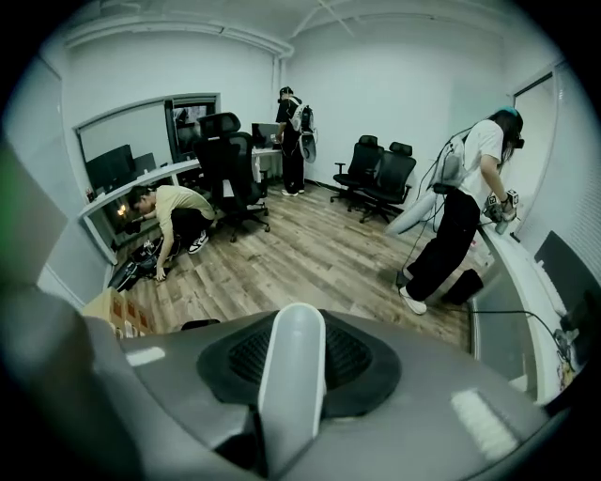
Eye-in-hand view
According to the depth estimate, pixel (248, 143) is 0.9 metres from the camera.
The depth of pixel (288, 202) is 2.3 metres.
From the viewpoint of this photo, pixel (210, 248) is 1.3 metres away.
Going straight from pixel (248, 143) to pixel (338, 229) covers 1.3 metres.
